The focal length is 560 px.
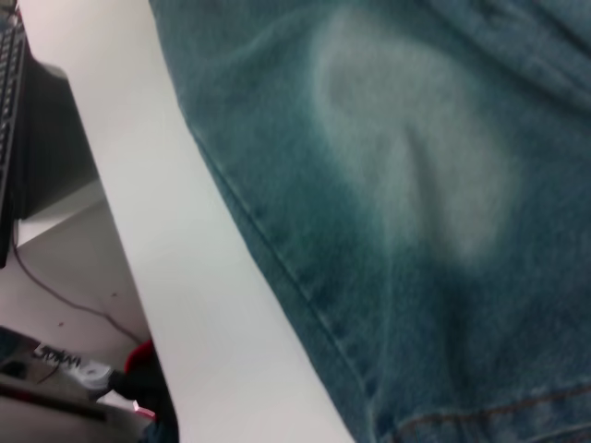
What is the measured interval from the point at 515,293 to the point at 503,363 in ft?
0.104

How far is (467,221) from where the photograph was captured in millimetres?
273

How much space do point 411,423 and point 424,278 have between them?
65mm

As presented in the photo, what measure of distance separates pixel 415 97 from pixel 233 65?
137 mm

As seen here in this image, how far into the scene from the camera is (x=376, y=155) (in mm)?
307

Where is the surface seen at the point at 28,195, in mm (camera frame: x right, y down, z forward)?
(-366, -37, 758)

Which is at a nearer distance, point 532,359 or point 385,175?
point 532,359

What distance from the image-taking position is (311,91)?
34.9 cm

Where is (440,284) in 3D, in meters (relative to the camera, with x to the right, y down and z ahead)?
(0.064, 0.029, 0.261)

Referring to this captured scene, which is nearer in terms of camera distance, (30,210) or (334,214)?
(334,214)

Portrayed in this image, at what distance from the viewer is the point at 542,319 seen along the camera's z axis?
9.59 inches

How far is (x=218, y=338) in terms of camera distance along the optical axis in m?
0.300

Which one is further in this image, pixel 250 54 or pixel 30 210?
pixel 30 210

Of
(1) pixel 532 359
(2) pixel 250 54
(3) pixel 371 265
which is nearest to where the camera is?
(1) pixel 532 359

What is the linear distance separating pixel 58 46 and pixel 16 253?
1.160 feet

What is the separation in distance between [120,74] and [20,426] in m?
0.387

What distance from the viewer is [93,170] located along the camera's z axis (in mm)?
749

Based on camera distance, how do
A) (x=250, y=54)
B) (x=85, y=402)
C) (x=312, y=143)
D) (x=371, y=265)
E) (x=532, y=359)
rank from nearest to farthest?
(x=532, y=359), (x=371, y=265), (x=312, y=143), (x=250, y=54), (x=85, y=402)

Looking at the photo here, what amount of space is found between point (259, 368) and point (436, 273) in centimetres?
10.0

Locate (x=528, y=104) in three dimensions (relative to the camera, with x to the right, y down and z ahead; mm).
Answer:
(115, -60, 286)

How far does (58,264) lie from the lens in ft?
2.570

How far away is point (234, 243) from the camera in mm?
325

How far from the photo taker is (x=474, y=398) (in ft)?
0.784
